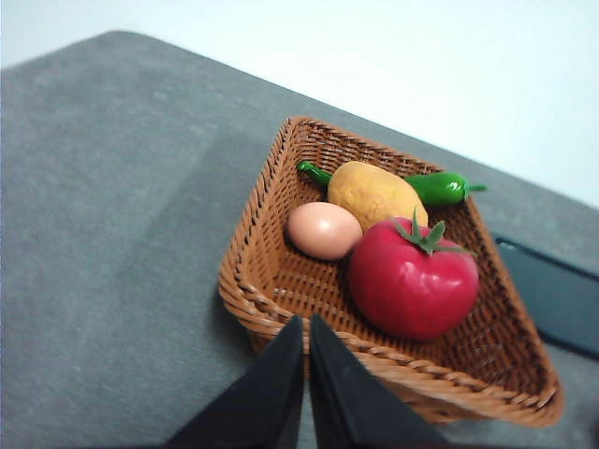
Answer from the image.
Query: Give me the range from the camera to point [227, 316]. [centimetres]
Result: About 27.2 cm from the camera.
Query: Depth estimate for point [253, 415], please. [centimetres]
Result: Somewhere near 7.4 cm.
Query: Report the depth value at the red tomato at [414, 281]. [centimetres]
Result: 25.5 cm or so.
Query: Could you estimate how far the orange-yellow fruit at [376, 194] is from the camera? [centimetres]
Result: Around 34.9 cm.
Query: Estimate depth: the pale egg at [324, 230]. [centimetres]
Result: Around 31.4 cm.
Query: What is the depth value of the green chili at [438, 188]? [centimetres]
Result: Roughly 40.3 cm.
